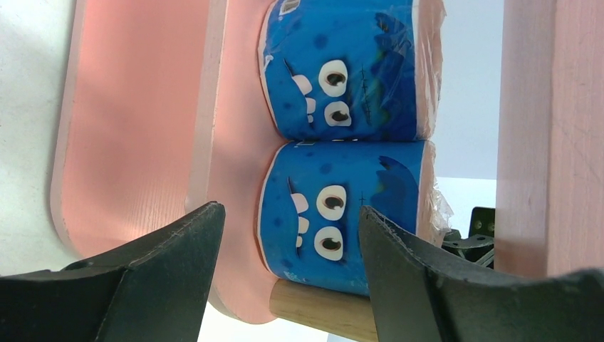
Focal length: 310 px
| pixel (192, 134) depth (from camera) | 0.37 metres |
| pixel (241, 51) depth (from camera) | 0.19 metres |
| pixel (562, 260) depth (from camera) | 0.10 metres |
| pixel (417, 63) depth (from camera) | 0.17 metres |
